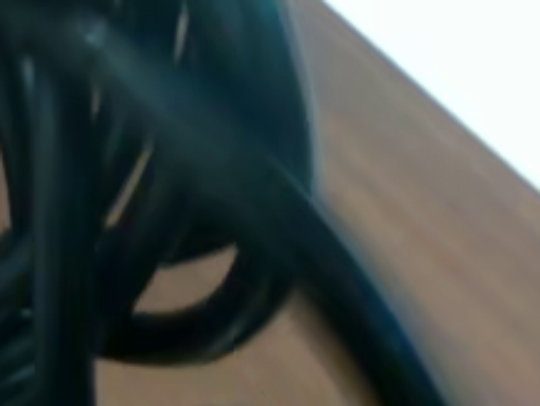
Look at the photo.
Q1. Which is closest to the camera between the point at 384,70 and the point at 262,362?
A1. the point at 262,362

Q2. What's the distance from my viewpoint to the point at 419,108?
A2. approx. 65.0 cm

Q3. How much more remote from the camera is the point at 516,180 than the point at 105,392?
A3. approx. 19.5 cm

Q4. Measure how much further back the point at 474,344 is relative to the point at 252,394.
A4. approx. 7.3 cm

Q5. how far away is the point at 252,394 from the point at 516,180
A5. approx. 27.5 cm

Q6. Could you tell me how far apart the point at 105,392 and the point at 384,70 really are?
A6. approx. 34.6 cm

Q7. Q: distance between the point at 419,108 and the point at 474,344?
A7. approx. 18.7 cm

